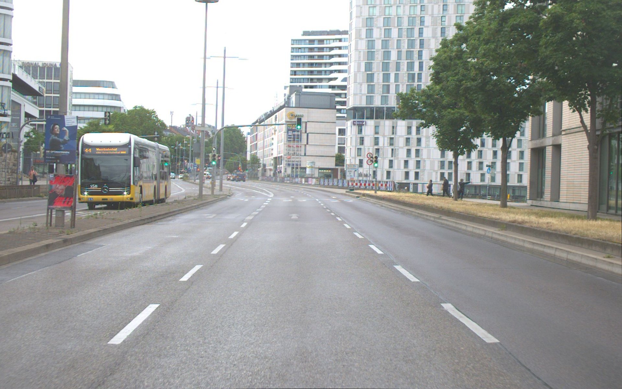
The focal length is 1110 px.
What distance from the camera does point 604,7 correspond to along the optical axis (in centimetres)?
3304

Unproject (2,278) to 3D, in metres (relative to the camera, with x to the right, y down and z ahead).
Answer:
(-4.60, 1.31, 16.63)

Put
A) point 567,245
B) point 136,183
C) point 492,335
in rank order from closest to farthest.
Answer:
point 492,335, point 567,245, point 136,183

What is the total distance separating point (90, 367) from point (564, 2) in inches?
1165

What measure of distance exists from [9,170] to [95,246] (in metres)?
57.2

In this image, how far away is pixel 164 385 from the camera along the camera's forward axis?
8.27 meters

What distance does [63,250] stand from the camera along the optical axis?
874 inches

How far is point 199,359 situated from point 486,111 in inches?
1778

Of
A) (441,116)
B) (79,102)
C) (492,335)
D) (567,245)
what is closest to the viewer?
(492,335)

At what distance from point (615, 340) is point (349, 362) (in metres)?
2.86

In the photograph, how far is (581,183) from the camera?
5851 cm

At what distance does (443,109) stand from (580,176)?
9.81 m

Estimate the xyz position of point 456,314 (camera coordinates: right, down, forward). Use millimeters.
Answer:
(1706, 1420, 12822)

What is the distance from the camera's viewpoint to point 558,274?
1864 centimetres

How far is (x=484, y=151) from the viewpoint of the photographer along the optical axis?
216ft

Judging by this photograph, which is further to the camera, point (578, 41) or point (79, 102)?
point (578, 41)

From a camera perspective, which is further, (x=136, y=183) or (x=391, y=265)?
(x=136, y=183)

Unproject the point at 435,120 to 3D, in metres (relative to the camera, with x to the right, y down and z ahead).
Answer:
(7.62, -4.19, 66.95)

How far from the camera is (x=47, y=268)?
18.5 m

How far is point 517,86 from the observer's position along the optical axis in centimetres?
4727

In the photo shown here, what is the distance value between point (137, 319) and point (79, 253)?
10.5 metres

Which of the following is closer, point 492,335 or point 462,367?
point 462,367

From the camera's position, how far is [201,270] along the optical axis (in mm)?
18890
